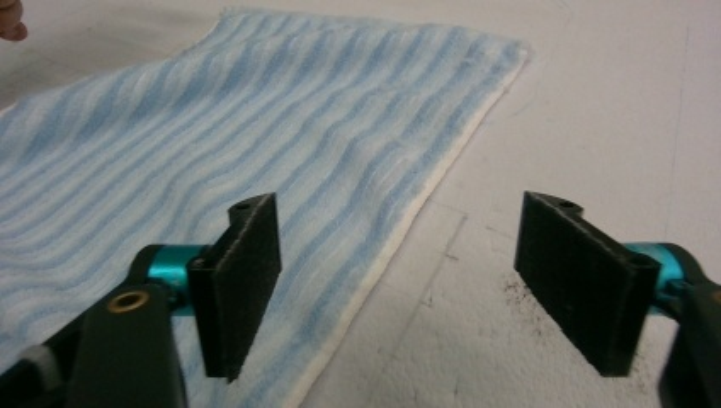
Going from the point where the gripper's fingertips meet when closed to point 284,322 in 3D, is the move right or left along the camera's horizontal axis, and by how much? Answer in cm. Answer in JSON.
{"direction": "left", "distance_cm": 3.8}

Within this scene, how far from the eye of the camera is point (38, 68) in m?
0.307

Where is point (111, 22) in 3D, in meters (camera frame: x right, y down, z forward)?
(-0.241, -0.175, 0.355)

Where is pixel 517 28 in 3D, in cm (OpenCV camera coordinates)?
(11.5, -12.8, 26.8)

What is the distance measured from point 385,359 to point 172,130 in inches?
7.28

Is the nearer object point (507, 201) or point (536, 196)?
point (536, 196)

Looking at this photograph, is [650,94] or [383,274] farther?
[650,94]

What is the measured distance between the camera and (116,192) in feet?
0.647

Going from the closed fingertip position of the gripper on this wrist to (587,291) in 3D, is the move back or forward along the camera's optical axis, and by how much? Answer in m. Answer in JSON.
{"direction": "back", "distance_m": 0.037}

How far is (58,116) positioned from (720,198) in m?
0.365

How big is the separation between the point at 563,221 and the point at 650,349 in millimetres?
80

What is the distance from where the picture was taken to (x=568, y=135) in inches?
7.62

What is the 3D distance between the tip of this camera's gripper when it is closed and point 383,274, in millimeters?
47

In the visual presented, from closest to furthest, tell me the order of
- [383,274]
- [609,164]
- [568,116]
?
[383,274]
[609,164]
[568,116]

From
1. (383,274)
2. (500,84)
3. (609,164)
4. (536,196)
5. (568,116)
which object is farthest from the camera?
(500,84)

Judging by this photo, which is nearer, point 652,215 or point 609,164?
point 652,215

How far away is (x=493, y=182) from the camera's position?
17.8cm

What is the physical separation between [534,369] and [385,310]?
0.055 meters

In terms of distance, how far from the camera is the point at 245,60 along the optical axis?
10.65 inches

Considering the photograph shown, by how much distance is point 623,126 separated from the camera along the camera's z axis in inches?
7.59

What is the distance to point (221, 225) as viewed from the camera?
0.177 meters

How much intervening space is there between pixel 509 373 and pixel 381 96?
169 millimetres

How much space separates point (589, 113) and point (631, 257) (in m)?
0.167

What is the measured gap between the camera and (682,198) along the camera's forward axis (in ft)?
0.529

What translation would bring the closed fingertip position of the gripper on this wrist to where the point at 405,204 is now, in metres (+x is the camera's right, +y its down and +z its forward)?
(0.013, -0.006, 0.063)

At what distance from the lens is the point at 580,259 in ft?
0.255

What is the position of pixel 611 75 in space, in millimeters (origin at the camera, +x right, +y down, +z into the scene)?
(152, -77, 221)
